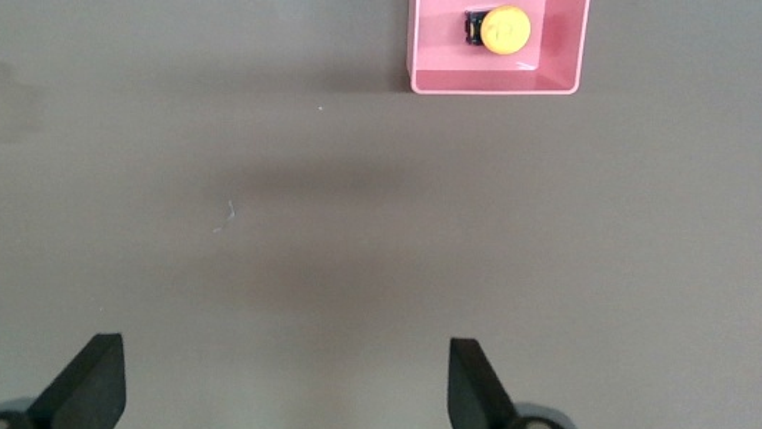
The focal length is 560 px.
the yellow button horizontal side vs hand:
Right
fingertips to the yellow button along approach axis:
0.296m
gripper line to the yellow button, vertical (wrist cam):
Up by 0.127m
